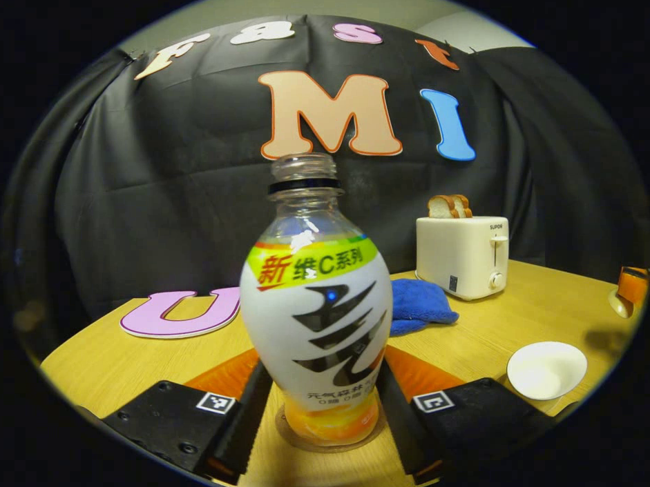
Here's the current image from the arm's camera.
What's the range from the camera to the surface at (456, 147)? Roughly 0.590 meters.
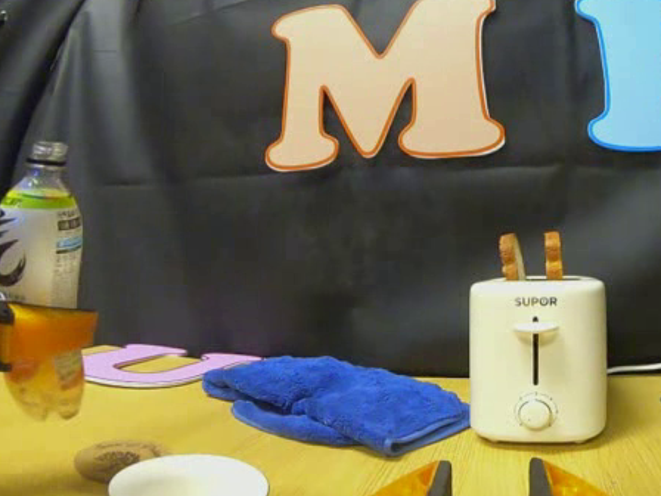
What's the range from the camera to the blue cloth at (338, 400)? Roughly 0.486 meters.
